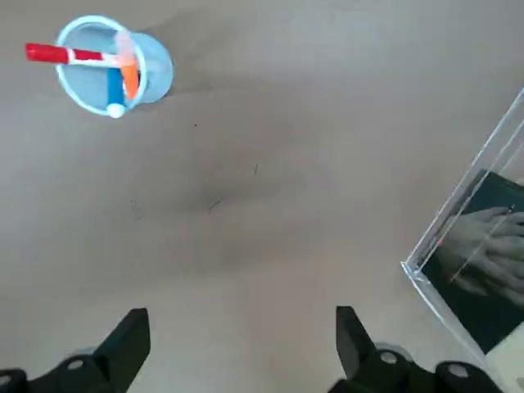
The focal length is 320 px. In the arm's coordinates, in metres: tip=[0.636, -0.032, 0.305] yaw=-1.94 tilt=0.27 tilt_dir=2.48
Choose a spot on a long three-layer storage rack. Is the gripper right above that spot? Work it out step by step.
Long three-layer storage rack: pixel (456, 214)
Where the gripper would land: (274, 158)
Offset right in the picture: about 0.248 m
Offset up in the picture: about -0.073 m
Picture right, in the arm's axes = (cos(yaw), sin(yaw)) = (cos(-1.94), sin(-1.94)) = (-0.361, -0.933)
Picture up, in the arm's axes = (-sin(yaw), cos(yaw)) = (0.933, -0.361)
Move = offset right * picture right + offset up * picture up = 0.248 * (-0.361, -0.933) + (-0.073) * (0.933, -0.361) = (-0.158, -0.205) m
New position = tip + move = (0.636, -0.032) + (-0.158, -0.205) = (0.478, -0.237) m
Length of the move = sqrt((-0.158)^2 + (-0.205)^2) = 0.259 m
Lined up (within 0.02 m)? 0.259 >= 0.02, so no
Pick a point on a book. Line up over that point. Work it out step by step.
Book: pixel (481, 261)
Where the gripper would land: (274, 158)
Offset right in the picture: about 0.249 m
Offset up in the picture: about -0.101 m
Picture right, in the arm's axes = (cos(yaw), sin(yaw)) = (cos(-1.94), sin(-1.94)) = (-0.361, -0.933)
Picture up, in the arm's axes = (-sin(yaw), cos(yaw)) = (0.933, -0.361)
Move = offset right * picture right + offset up * picture up = 0.249 * (-0.361, -0.933) + (-0.101) * (0.933, -0.361) = (-0.184, -0.196) m
New position = tip + move = (0.636, -0.032) + (-0.184, -0.196) = (0.452, -0.228) m
Length of the move = sqrt((-0.184)^2 + (-0.196)^2) = 0.269 m
Already lined up (within 0.02 m)? 0.269 >= 0.02, so no
